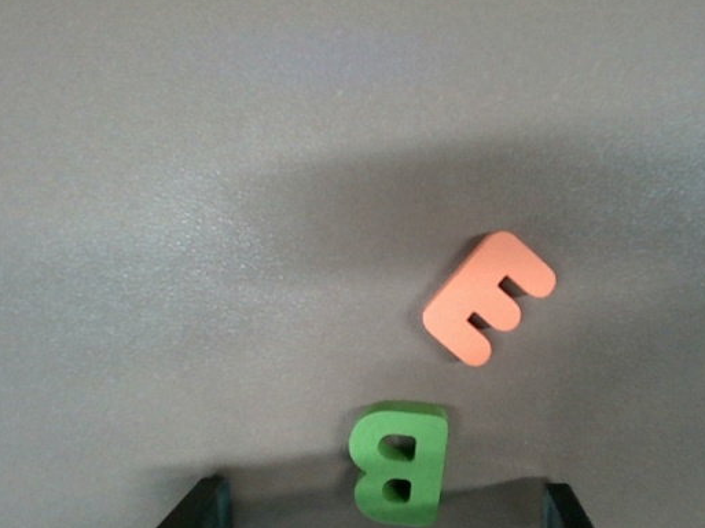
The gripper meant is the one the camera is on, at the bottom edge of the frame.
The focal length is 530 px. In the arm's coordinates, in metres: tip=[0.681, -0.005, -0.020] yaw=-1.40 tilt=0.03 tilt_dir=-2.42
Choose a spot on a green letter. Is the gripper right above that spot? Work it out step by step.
Green letter: pixel (397, 487)
Where the gripper would land: (385, 508)
Offset right in the image ≈ 0.003 m
Offset up in the image ≈ 0.014 m
Image right, in the arm's axes = (cos(yaw), sin(yaw)) = (cos(-1.40), sin(-1.40)) = (0.170, -0.985)
Image up, in the arm's axes = (-sin(yaw), cos(yaw)) = (0.985, 0.170)
Move = offset right × image right + offset up × image up = 0.003 × (0.170, -0.985) + 0.014 × (0.985, 0.170) = (0.014, -0.001) m
Target = tip + move = (0.681, -0.005) + (0.014, -0.001) = (0.695, -0.006) m
Distance to move = √(0.014² + (-0.001)²) = 0.014 m
Lined up (within 0.02 m)? 0.014 < 0.02, so yes
